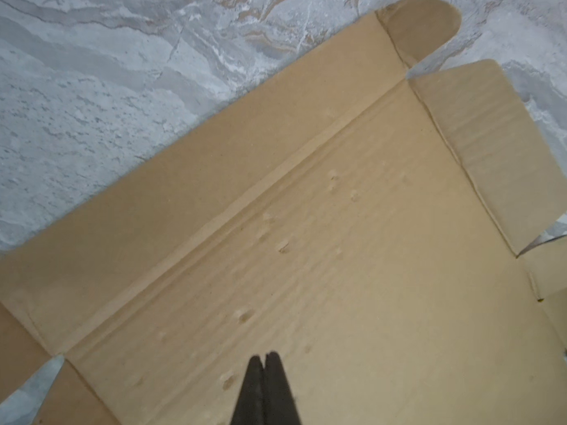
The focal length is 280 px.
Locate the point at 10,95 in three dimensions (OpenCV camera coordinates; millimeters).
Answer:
(-134, -54, 126)

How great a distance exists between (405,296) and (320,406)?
8.8 cm

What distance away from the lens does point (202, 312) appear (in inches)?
5.92

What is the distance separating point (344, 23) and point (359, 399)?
0.776 feet

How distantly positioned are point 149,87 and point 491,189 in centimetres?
25.6

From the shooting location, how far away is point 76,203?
0.436ft

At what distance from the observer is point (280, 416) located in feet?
0.220

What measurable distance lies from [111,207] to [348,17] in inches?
7.72

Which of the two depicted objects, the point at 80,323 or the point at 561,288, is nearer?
the point at 80,323

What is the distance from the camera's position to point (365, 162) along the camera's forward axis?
0.195 meters

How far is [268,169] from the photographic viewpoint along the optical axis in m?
0.170

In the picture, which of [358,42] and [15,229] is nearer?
[15,229]

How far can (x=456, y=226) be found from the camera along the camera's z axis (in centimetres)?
22.0

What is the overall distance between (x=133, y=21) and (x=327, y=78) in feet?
0.398

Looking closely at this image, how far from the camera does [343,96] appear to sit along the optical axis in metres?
0.193

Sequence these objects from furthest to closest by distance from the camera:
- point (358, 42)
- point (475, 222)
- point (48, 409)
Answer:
point (475, 222)
point (358, 42)
point (48, 409)

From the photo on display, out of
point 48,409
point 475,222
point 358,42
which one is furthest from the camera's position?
point 475,222

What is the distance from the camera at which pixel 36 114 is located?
0.423 ft

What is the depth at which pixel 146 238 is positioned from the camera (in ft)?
0.469

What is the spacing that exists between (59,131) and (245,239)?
11.0 cm

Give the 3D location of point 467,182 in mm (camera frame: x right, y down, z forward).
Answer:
(143, -22, 228)

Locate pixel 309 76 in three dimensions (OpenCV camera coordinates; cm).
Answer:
(1.7, -8.4, 18.5)

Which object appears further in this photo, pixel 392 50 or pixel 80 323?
pixel 392 50
